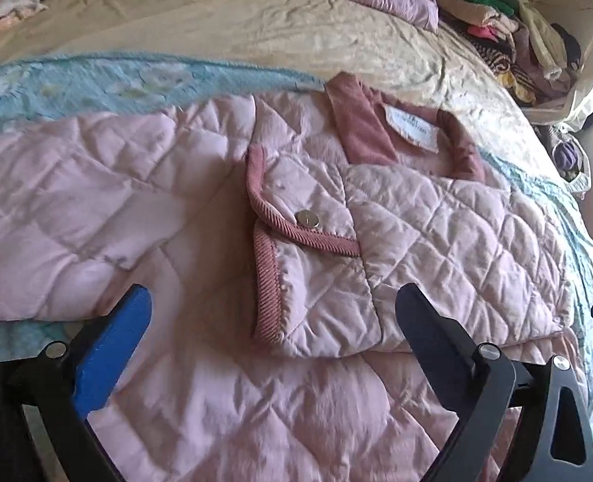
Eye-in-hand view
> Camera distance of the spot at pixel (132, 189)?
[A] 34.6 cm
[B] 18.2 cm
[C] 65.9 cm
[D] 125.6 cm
B
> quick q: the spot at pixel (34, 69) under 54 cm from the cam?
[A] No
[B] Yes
B
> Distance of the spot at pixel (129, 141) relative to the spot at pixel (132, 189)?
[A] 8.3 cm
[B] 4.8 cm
B
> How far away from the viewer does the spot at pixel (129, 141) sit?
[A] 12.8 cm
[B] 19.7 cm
B
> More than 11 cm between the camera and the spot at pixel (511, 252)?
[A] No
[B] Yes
B
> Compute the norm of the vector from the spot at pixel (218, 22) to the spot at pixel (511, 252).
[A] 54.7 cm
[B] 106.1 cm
A
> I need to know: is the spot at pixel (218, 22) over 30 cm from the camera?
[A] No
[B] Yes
B
